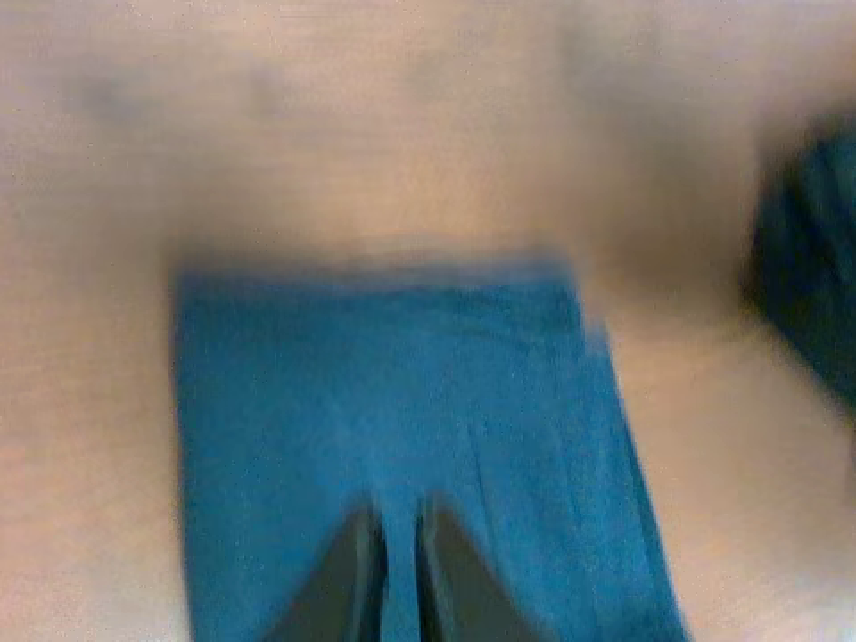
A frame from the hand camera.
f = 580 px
from the fingertips, is the navy cloth at x=378, y=391 under 11 cm away No
